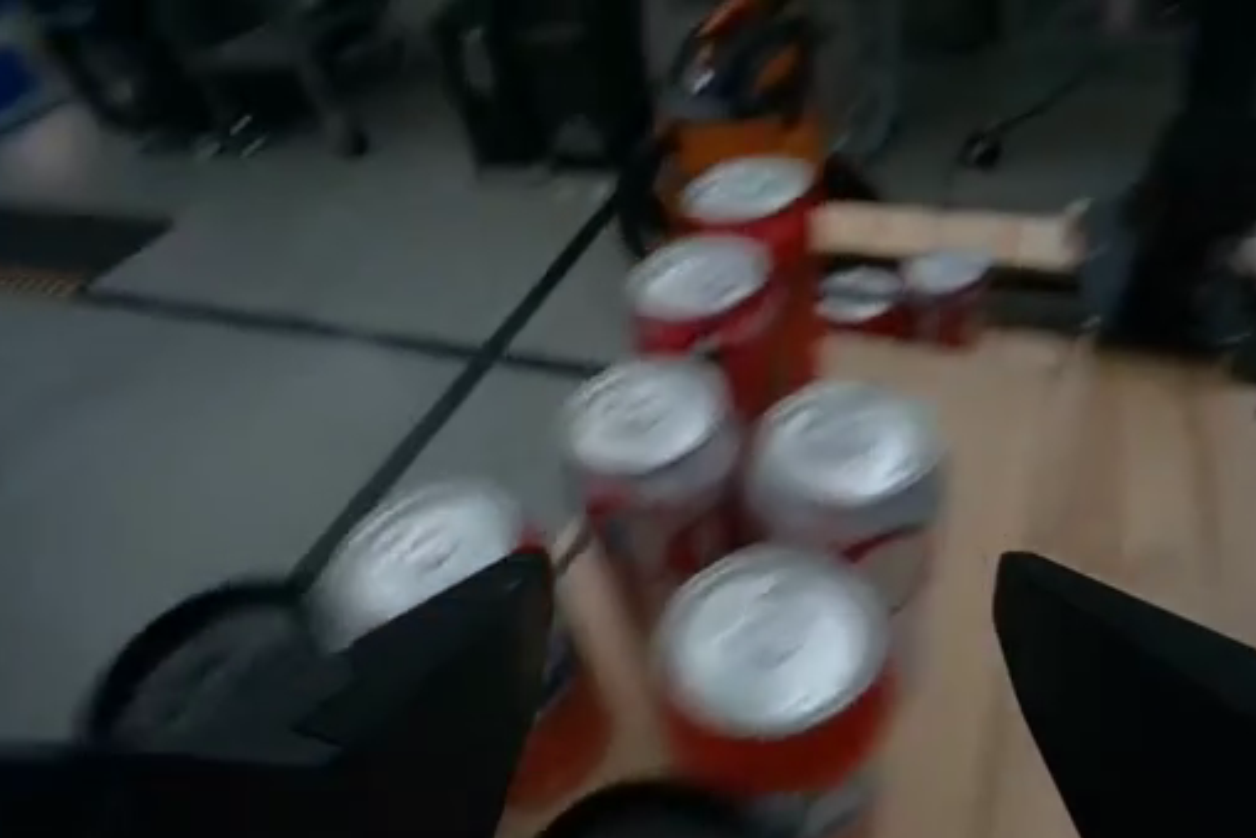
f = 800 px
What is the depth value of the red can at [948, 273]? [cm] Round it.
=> 55 cm.
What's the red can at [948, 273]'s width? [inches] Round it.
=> It's about 2 in across.
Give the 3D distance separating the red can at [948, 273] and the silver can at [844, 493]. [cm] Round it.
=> Approximately 37 cm.
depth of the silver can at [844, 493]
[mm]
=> The depth is 231 mm.
